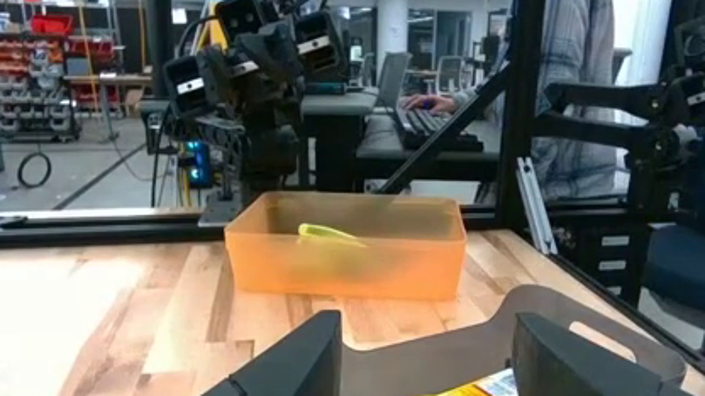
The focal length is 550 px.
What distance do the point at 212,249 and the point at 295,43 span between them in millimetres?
289

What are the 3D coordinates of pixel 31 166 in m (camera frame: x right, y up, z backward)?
(-2.277, 0.215, -4.003)

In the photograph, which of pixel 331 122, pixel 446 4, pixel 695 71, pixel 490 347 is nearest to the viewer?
pixel 490 347

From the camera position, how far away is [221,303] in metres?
0.558

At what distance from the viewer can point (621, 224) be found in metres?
0.814

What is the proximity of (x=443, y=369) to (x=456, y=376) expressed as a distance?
0.037 feet

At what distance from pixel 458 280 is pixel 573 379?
1.635ft

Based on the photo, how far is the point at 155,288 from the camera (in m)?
0.595

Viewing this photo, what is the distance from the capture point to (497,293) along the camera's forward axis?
58.5 cm

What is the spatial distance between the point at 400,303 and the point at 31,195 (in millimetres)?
3484

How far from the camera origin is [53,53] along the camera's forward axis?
4263 millimetres

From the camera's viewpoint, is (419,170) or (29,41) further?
(29,41)

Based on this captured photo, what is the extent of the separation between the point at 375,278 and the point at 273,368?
497 millimetres

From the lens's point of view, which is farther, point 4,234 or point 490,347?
point 4,234

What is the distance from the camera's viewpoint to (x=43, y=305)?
553 mm

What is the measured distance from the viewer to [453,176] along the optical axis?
910mm

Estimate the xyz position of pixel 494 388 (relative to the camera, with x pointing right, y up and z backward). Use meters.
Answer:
(0.093, -0.126, -0.349)

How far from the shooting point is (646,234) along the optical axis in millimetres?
828

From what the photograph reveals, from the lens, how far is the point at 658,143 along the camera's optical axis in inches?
30.56

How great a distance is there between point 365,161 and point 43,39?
4110 millimetres

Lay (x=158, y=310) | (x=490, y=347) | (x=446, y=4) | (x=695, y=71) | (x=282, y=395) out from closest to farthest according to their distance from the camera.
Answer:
(x=282, y=395) < (x=490, y=347) < (x=158, y=310) < (x=695, y=71) < (x=446, y=4)

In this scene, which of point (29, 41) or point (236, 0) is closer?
point (236, 0)

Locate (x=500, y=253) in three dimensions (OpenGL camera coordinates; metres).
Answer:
(0.193, -0.072, -0.701)
